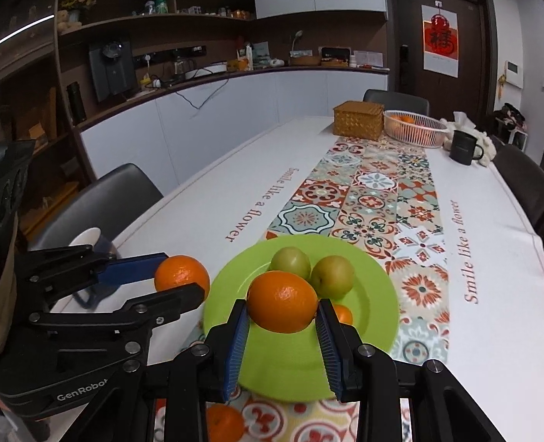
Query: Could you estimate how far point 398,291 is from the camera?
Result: 25.4 cm
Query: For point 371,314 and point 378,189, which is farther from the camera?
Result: point 378,189
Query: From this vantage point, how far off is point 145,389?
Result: 5.3 cm
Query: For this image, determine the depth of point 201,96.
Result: 110.7 cm
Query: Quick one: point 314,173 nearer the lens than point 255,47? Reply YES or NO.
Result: YES
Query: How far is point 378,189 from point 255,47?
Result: 213.8 cm
